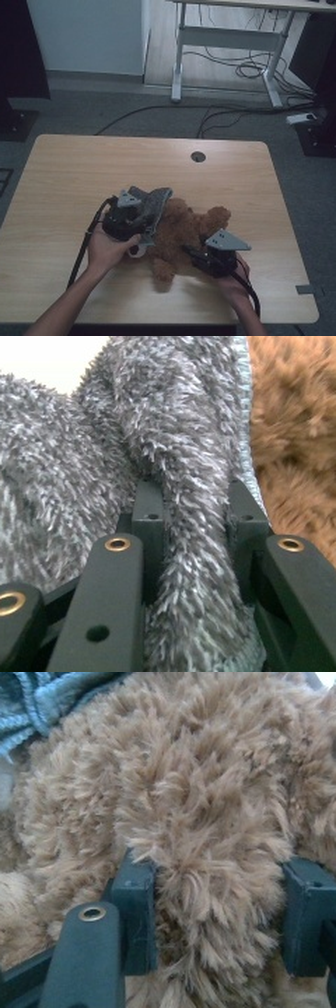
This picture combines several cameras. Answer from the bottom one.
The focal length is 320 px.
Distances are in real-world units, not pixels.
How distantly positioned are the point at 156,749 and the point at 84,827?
0.112ft

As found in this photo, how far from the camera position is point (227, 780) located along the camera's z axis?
3.37 inches

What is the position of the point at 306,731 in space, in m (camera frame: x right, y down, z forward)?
(0.038, -0.030, 0.087)

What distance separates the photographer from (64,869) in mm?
104

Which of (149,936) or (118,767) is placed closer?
(149,936)

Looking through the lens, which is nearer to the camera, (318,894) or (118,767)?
(318,894)

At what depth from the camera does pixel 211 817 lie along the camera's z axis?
0.09 metres

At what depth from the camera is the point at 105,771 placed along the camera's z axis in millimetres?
100

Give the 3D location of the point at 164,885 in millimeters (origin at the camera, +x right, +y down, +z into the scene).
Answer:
(-1, 12, 83)

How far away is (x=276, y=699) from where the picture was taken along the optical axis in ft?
0.30

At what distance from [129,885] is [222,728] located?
0.05 metres

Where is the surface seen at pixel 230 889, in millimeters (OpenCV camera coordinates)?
(16, 12, 79)

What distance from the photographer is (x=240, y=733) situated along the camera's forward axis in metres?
0.09

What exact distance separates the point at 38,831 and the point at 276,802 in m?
0.08

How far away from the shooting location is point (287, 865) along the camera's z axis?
81 mm

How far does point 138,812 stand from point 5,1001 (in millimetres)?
53

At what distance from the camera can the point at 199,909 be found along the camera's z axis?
0.08 m

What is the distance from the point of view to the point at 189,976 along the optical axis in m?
0.08

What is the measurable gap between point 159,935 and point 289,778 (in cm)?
5.5

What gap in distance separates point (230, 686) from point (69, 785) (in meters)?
0.06
